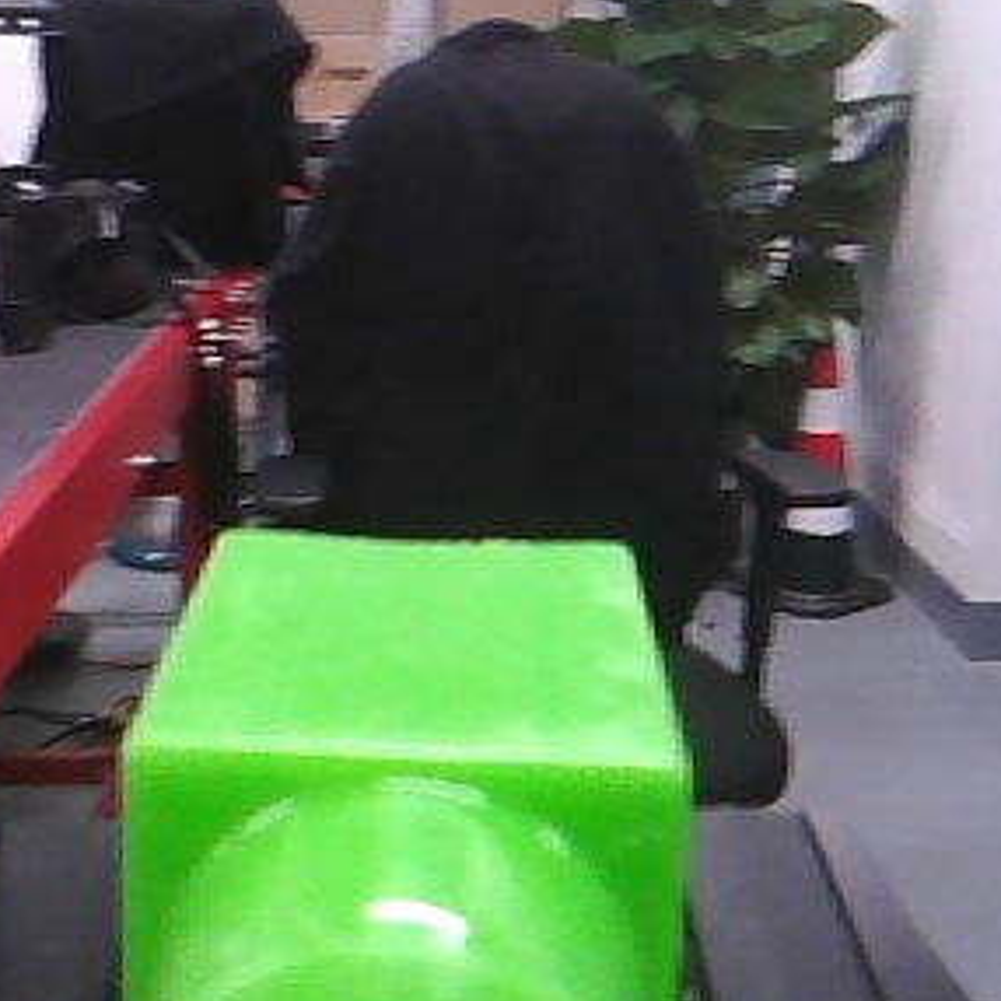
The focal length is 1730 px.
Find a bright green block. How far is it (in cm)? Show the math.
Pixel: (404, 803)
Endpoints: (123, 936), (676, 961)
Span in pixels = sqrt((676 - 123)**2 + (961 - 936)**2) = 554 px
Actual span ~ 2.9 cm
Depth = focal length * actual span / span in pixels = 1730 * 2.9 / 554 = 9.1 cm
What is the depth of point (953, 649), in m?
3.624
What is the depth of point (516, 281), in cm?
239.4
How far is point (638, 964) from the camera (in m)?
0.090
